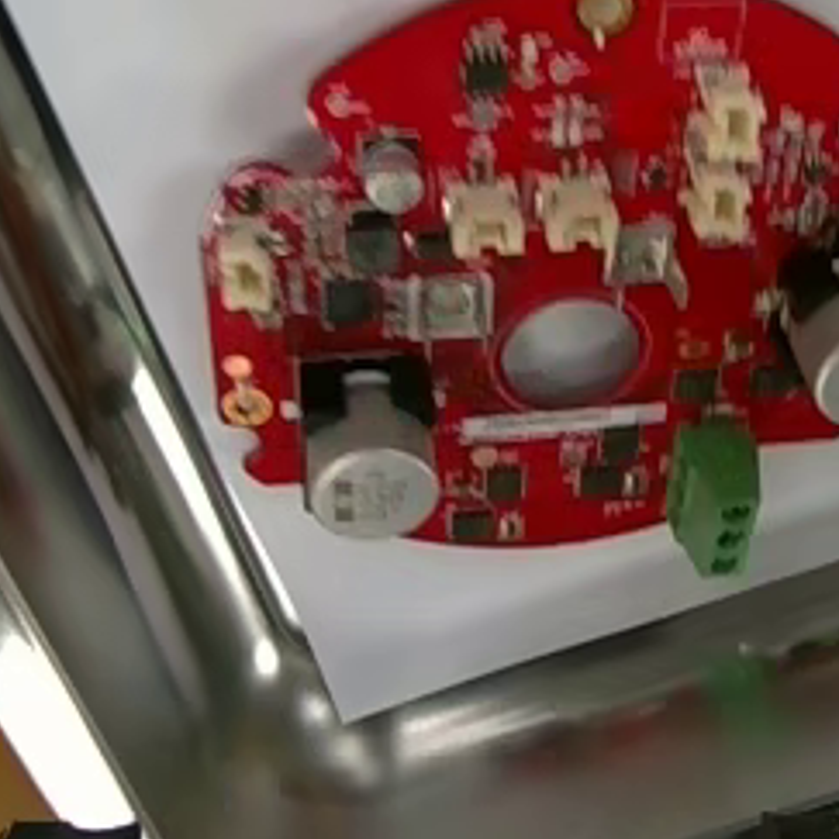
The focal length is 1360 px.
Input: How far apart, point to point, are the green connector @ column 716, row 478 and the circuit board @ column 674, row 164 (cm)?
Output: 4.6 centimetres
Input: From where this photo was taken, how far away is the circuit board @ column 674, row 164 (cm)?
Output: 16.0 centimetres
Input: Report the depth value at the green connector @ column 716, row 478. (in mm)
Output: 180 millimetres
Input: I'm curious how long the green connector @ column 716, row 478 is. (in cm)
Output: 2.1 centimetres
